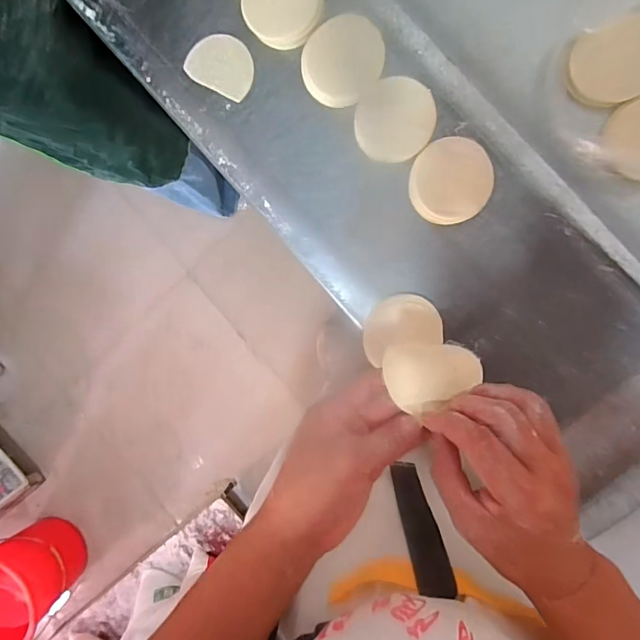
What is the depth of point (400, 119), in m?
0.478
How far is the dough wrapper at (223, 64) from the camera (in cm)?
52.1
